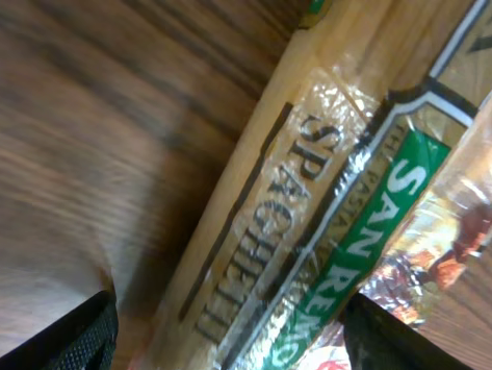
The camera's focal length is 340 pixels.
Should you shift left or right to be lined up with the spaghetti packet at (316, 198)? right
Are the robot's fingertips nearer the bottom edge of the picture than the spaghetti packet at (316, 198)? yes
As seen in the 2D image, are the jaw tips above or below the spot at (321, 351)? above
